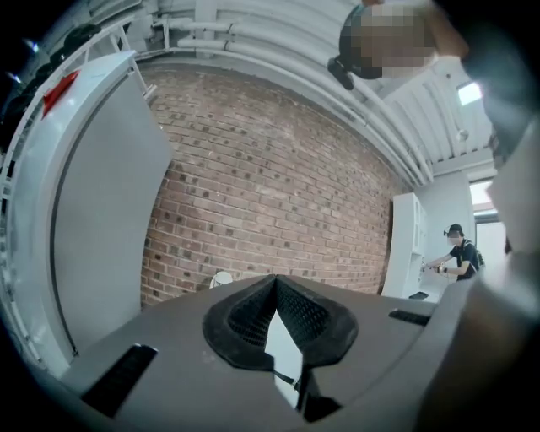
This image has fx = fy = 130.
Input: Length of the straight line joining the spot at x=262, y=300 and the spot at x=368, y=187? Report lengths in meters. Answer in JSON.
Output: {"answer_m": 1.448}
Input: Estimate how far from the lens the spot at x=270, y=198 is. Report lengths in meters. Answer in JSON.
Output: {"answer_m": 0.766}
Input: Need depth of the spot at x=368, y=187 from the camera. Report lengths in meters. Answer in JSON.
Output: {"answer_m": 1.104}
Input: In this picture, how far from the camera is the spot at x=201, y=168? Report lengths in meters. Answer in JSON.
Output: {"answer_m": 0.649}
